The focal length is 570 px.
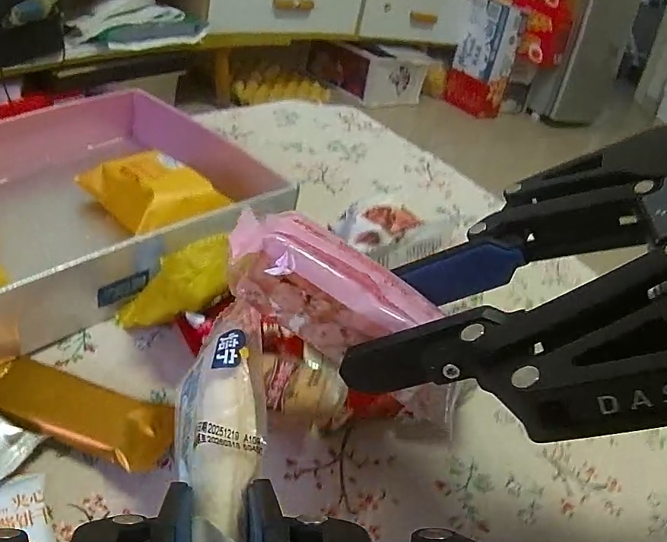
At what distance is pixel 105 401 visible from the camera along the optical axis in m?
0.23

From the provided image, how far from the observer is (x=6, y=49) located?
0.86m

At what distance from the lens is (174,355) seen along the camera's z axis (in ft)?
0.90

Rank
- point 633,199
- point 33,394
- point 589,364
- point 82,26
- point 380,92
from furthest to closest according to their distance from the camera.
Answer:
point 380,92 → point 82,26 → point 33,394 → point 633,199 → point 589,364

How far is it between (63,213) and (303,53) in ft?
4.86

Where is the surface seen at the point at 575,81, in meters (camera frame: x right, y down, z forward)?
(0.925, -0.726, 1.924)

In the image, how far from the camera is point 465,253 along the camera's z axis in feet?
0.61

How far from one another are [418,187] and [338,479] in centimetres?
31.9

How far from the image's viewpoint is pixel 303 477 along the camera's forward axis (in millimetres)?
235

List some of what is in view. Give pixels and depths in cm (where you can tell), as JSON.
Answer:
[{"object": "clear white-filled packet", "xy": [220, 432]}, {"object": "gold bar", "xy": [80, 410], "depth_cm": 22.2}]

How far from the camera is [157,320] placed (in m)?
0.27

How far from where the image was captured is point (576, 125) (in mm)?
2158

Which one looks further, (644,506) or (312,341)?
(644,506)

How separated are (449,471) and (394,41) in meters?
1.52

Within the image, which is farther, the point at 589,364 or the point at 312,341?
the point at 312,341

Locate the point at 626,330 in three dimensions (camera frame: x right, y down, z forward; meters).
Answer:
(0.068, 0.011, 0.119)

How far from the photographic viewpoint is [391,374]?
0.528 feet

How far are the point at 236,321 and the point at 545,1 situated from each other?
1873 mm
